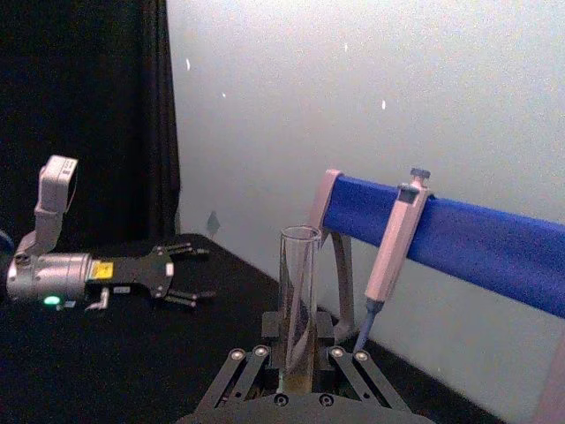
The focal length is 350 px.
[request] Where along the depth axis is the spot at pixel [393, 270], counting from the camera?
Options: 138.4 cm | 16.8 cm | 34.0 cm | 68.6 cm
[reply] 34.0 cm
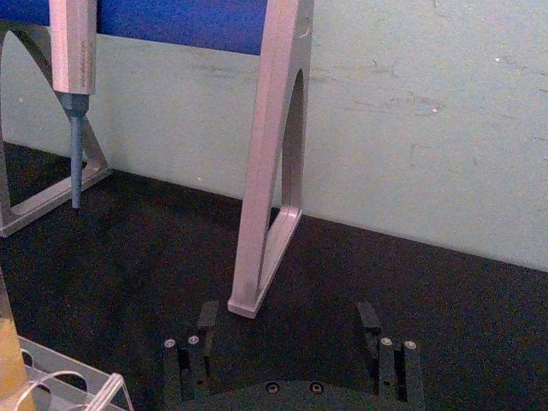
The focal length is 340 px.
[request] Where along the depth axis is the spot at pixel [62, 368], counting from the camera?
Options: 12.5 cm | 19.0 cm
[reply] 19.0 cm
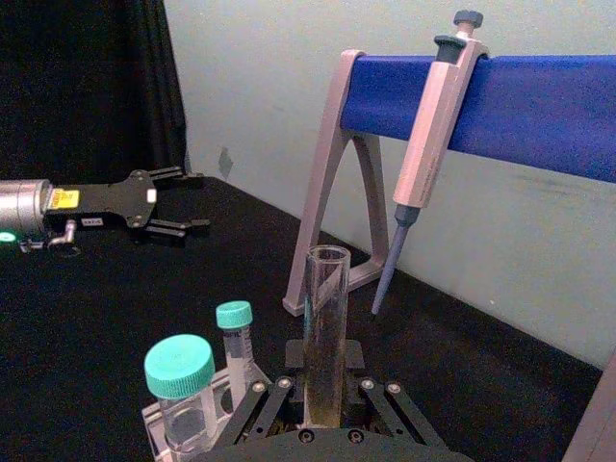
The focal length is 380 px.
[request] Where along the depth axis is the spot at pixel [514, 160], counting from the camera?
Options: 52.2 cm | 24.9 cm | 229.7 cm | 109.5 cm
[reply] 24.9 cm
